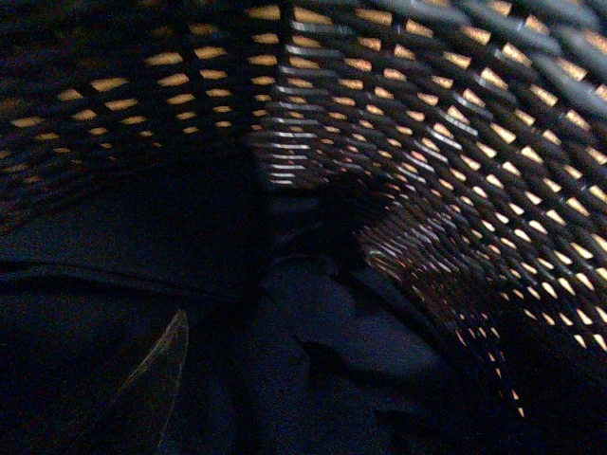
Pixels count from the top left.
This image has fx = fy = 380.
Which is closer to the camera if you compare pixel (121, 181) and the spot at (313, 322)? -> Pixel (121, 181)
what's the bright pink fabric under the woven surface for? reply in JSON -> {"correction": "the fabric is dark navy or black, not bright pink", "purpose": "can't tell from the photo"}
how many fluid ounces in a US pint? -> A US pint is 16 US fluid ounces.
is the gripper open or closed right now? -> I can't tell, since no gripper jaws can be made out clearly in this dark view.
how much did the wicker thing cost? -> The photo doesn't show a price, so I can't tell.
